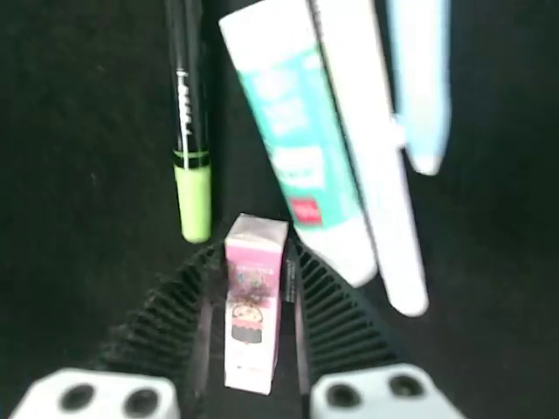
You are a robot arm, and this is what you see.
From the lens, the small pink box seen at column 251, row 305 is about 13 centimetres away.
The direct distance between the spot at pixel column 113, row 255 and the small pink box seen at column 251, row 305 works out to 6 centimetres.
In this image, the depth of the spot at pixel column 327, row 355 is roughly 9 centimetres.
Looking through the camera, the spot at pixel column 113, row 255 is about 14 centimetres away.
